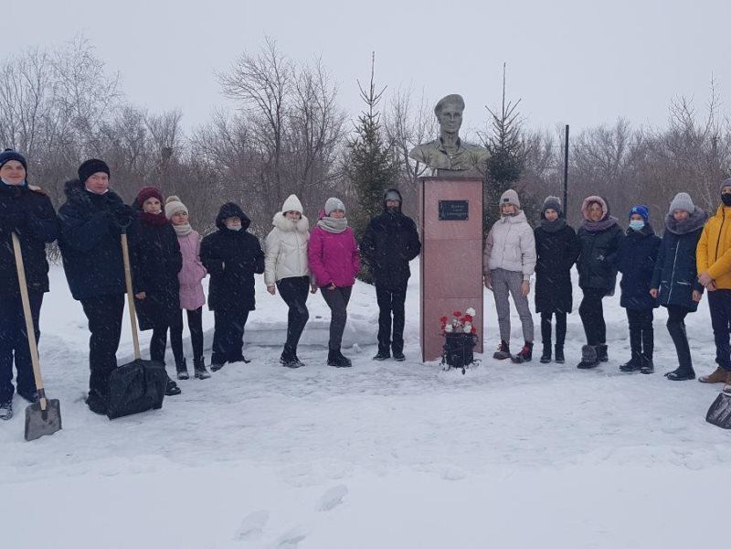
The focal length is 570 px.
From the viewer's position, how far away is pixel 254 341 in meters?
7.56

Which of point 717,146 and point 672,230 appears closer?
point 672,230

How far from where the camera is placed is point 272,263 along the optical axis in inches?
244

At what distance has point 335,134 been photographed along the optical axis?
62.4 ft

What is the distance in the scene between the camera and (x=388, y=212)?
254 inches

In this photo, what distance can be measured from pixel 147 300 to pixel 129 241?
2.34 ft

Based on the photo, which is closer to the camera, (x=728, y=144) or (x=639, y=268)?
(x=639, y=268)

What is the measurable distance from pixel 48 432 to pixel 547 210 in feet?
17.0

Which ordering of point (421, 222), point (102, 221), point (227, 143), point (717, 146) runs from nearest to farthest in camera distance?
point (102, 221) → point (421, 222) → point (717, 146) → point (227, 143)

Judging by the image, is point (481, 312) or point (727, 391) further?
point (481, 312)

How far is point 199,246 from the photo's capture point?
5.88 meters

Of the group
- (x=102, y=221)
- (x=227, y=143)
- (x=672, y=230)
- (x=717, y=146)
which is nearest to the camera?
(x=102, y=221)

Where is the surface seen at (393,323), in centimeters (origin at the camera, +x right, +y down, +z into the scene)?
(33, 57, 670)

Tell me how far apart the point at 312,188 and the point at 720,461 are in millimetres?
15330

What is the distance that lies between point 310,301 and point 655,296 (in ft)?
16.5

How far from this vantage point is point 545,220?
21.0 feet

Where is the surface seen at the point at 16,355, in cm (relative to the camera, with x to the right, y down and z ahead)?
(-275, 64, 450)

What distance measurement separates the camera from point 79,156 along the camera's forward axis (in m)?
19.7

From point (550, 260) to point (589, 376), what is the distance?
1310 mm

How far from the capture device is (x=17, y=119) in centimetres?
2169

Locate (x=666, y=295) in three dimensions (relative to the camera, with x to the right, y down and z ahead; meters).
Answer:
(2.86, 0.19, 5.41)

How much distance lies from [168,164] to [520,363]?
13085 millimetres

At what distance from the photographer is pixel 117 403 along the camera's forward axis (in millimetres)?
4434
